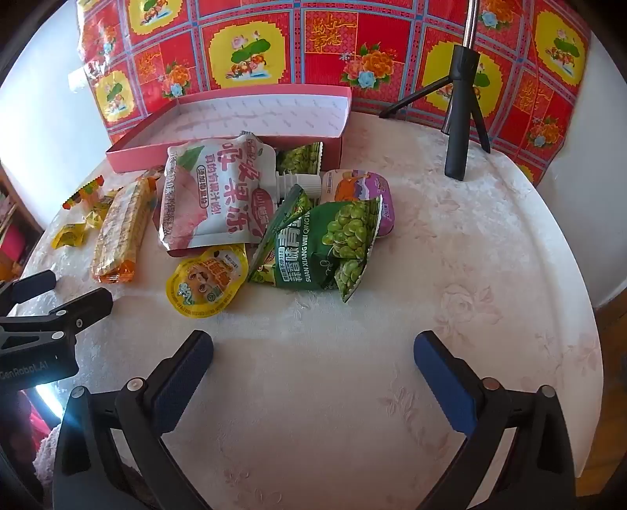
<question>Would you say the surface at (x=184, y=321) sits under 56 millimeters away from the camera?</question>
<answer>Nope.</answer>
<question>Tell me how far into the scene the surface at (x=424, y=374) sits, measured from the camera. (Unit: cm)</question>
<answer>9.4</answer>
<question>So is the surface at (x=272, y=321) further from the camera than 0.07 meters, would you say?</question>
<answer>Yep.</answer>
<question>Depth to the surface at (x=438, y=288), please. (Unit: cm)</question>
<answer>12.8</answer>
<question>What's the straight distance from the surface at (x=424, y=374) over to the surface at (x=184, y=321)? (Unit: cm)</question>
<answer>12.5</answer>
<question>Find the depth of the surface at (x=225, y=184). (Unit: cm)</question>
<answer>11.9</answer>
